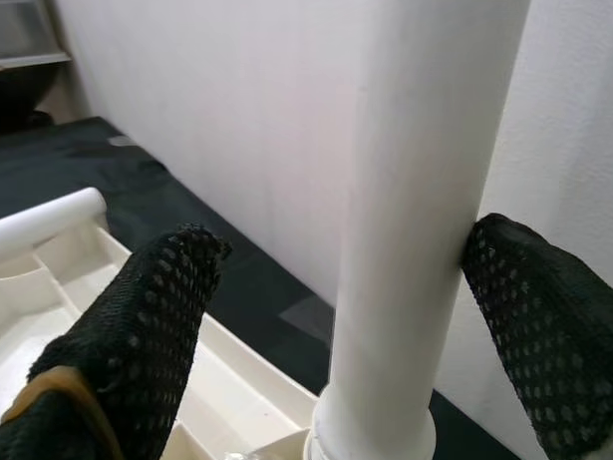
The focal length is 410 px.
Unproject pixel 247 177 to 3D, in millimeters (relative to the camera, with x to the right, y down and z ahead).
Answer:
(-71, -64, 488)

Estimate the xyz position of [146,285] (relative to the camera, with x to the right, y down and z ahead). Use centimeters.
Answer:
(-2.7, 0.9, 6.7)

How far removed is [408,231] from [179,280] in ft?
0.162

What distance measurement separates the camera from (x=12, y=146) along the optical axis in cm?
84.1

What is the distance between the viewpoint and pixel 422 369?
0.110 meters

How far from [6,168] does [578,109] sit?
3.088 feet

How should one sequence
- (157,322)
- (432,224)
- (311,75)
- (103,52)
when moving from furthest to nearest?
(103,52) > (311,75) > (432,224) > (157,322)

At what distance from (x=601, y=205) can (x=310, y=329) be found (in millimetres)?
261

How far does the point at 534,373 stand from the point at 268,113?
0.370m

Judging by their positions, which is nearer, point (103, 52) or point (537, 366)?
point (537, 366)

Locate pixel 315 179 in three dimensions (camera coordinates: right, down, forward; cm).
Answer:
(0.8, -4.8, 38.4)

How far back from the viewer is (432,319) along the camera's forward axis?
10.2 centimetres

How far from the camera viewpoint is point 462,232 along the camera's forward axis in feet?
0.304

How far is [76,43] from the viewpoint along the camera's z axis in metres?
0.841

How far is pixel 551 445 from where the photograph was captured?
0.066 meters

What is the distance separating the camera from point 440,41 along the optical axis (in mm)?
72

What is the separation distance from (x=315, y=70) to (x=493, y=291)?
0.928 ft

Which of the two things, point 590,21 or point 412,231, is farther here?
point 590,21

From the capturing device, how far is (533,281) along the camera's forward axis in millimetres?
71

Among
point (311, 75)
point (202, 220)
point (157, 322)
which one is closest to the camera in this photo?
point (157, 322)

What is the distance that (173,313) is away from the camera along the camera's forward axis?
7.2 centimetres

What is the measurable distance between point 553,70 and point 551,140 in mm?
36
